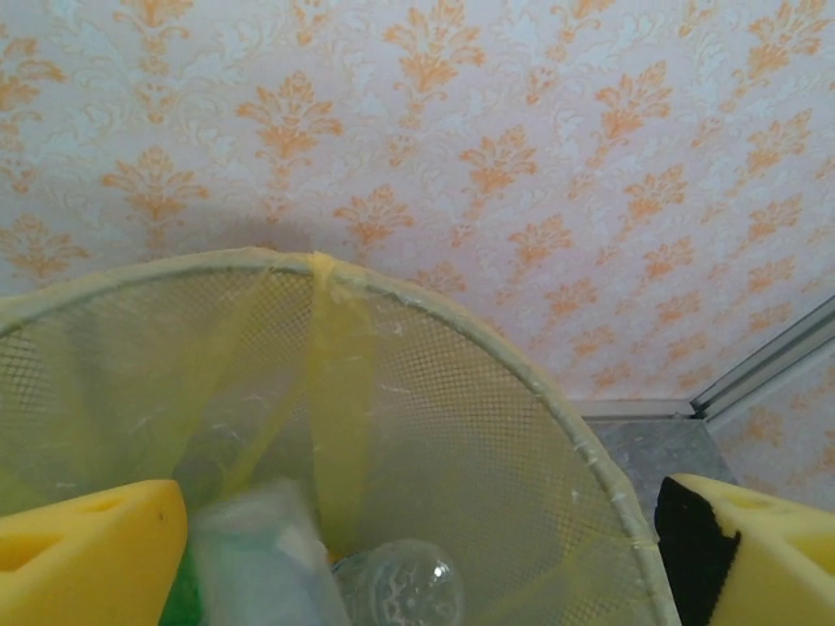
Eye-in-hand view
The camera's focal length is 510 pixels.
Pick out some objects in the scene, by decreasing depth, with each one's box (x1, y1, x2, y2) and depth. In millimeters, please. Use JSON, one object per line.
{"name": "clear plastic bottle", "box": [333, 539, 464, 626], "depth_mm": 274}
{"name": "mesh trash bin", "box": [0, 249, 678, 626], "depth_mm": 273}

